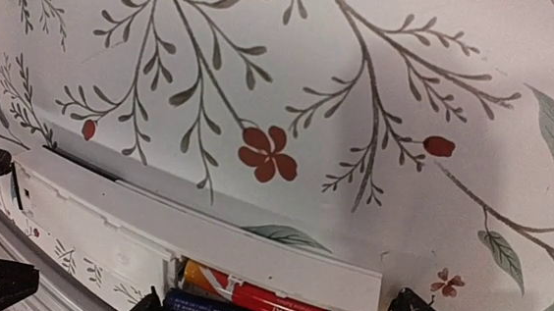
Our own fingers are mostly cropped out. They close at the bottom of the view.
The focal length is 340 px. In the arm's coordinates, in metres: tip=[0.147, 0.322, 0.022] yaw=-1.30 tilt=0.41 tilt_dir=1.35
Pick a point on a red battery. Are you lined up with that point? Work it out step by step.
Red battery: pixel (250, 297)
Spot straight below the gripper: (278, 310)
Gap right in the picture ≈ -0.005 m
Gap up in the picture ≈ 0.012 m
Picture right, in the arm's axes = (cos(yaw), sin(yaw)) = (cos(-1.30), sin(-1.30)) = (0.267, -0.964)
Picture up, in the arm's axes = (-sin(yaw), cos(yaw)) = (0.964, 0.267)
Move = gap right × picture right + gap up × picture up = -0.005 × (0.267, -0.964) + 0.012 × (0.964, 0.267) = (0.010, 0.008) m
Target = tip + move = (0.147, 0.322) + (0.010, 0.008) = (0.157, 0.330) m
Length of the move = √(0.010² + 0.008²) = 0.013 m
Lined up (within 0.02 m)? 0.013 < 0.02, so yes
